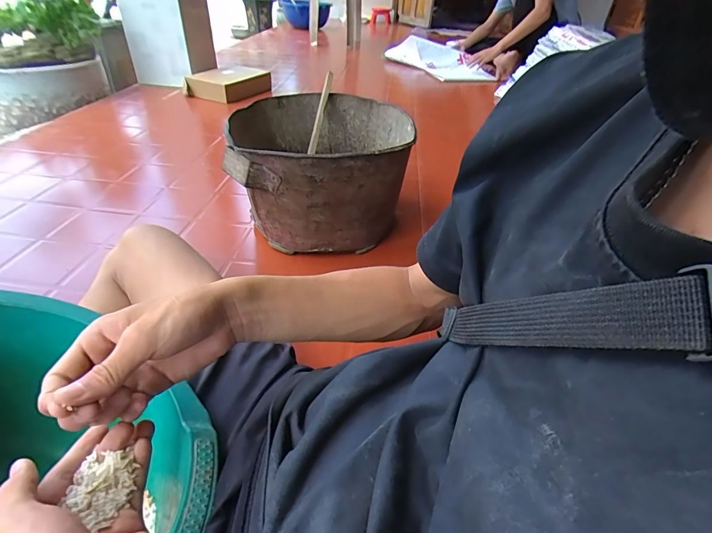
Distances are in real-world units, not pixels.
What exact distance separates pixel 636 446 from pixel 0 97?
6.185 ft

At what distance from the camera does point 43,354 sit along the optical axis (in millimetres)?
372

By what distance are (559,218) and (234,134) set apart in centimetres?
71.7

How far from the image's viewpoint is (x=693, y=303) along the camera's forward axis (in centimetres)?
11.5

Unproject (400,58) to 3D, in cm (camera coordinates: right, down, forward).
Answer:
(27.4, -126.8, 233.2)

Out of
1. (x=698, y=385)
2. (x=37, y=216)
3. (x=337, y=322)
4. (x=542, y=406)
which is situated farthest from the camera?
(x=37, y=216)

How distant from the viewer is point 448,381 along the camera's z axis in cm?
25.4

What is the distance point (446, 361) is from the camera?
27.5 cm

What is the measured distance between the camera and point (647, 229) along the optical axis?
128 mm

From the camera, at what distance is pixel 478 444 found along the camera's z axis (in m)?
0.18

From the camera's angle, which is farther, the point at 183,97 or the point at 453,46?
the point at 453,46

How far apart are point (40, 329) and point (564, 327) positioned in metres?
0.44

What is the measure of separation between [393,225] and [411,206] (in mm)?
110

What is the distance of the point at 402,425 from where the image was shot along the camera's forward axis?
23.6 centimetres

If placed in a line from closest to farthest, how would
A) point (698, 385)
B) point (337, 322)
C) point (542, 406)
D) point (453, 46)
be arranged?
point (698, 385) < point (542, 406) < point (337, 322) < point (453, 46)

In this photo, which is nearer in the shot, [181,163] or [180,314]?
[180,314]

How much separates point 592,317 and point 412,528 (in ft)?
0.51

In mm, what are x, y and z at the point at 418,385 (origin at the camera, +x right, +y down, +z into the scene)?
(43, 81, 259)

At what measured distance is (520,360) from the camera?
189 mm

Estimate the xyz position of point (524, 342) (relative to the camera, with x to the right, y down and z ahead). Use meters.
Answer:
(0.080, 0.036, 0.182)

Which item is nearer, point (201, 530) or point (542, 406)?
point (542, 406)

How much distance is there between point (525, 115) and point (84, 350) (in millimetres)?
330

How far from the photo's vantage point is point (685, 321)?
11.6 cm
